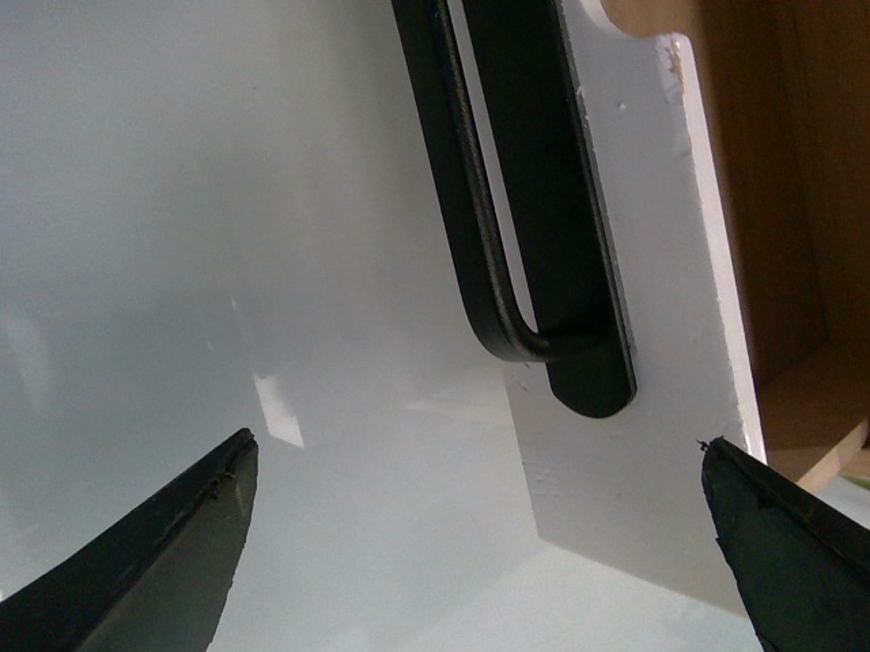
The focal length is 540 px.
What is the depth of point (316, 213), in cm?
27.4
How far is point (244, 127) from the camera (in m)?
0.255
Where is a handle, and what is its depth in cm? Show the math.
Location: (518, 41)
Edge pixels: (443, 221), (593, 185)
Size in the image = sqrt((593 - 443)^2 + (221 - 185)^2) = 154 px
Real size: about 3.7 cm
Distance = focal length * real size / size in the image = 540 * 3.7 / 154 = 13.0 cm
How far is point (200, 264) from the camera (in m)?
0.241
